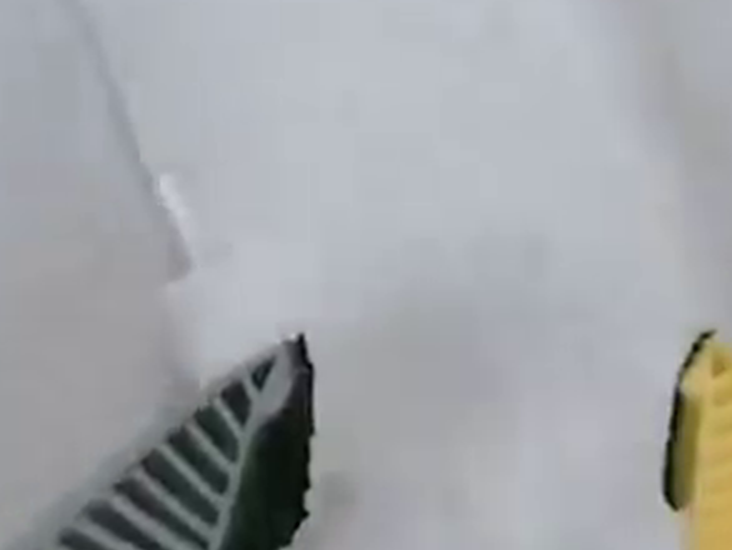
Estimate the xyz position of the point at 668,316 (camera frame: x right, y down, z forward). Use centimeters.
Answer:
(4.7, 0.6, 17.3)

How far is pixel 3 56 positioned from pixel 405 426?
108mm

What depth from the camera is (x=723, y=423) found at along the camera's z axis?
0.112 metres

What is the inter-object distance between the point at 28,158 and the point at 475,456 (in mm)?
104

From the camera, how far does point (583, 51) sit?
0.580 feet

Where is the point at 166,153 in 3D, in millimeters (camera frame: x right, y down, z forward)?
(-37, -22, 208)

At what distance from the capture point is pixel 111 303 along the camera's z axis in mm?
213

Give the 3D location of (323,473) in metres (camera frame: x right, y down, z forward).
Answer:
(-0.007, 0.034, 0.196)

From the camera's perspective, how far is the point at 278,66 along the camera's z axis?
198 mm

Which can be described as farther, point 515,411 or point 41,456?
point 41,456

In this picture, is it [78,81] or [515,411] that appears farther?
[78,81]

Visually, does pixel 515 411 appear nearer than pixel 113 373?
Yes

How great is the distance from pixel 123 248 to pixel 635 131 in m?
0.097

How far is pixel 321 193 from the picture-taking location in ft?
0.642

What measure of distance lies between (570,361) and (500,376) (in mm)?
12

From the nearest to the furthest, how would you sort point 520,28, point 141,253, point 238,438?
point 238,438
point 520,28
point 141,253

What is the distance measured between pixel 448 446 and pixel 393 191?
0.142 ft

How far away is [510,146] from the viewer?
18.2 centimetres

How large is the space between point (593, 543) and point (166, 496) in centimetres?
9.4

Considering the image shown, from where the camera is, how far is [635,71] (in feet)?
0.571

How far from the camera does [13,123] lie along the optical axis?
0.221 metres

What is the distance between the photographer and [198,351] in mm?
206

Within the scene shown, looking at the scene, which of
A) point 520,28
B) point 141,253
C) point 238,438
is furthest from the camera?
point 141,253
